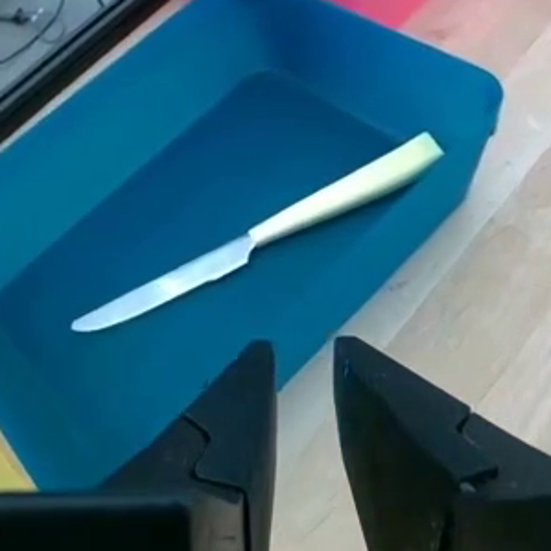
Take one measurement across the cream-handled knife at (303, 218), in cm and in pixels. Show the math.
True size ≈ 20.4 cm
Endpoints: (94, 331), (437, 146)
Apparent size = √((437 - 94)² + (331 - 146)²) = 390 px
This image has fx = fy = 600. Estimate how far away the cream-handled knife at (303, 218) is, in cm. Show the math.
Distance = focal length · true size / apparent size = 600 · 20.4 / 390 = 31.4 cm
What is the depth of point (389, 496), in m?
0.077
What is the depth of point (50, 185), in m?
0.355
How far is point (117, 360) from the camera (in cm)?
30.8
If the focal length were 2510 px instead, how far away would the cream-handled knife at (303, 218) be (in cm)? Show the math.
Distance = focal length · true size / apparent size = 2510 · 20.4 / 390 = 131.3 cm
